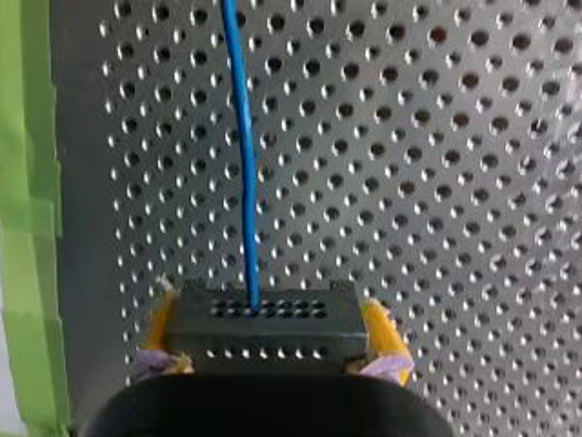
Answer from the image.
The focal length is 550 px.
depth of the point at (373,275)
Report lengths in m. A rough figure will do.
About 0.34 meters
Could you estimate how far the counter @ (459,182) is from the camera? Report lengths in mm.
About 312 millimeters
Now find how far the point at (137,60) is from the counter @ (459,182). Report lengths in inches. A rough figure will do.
About 7 inches
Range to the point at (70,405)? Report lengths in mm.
About 412 millimeters
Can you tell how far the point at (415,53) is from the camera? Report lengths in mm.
About 285 millimeters
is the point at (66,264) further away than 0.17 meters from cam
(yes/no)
Yes
